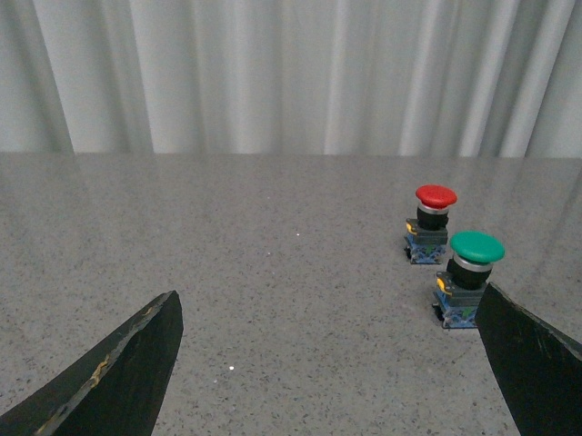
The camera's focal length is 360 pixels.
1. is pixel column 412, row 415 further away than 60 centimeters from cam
No.
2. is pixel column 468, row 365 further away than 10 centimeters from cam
Yes.
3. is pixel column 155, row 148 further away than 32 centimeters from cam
Yes.
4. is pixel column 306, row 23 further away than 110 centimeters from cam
No.
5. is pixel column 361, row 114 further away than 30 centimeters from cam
Yes.
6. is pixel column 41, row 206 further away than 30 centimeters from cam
Yes.
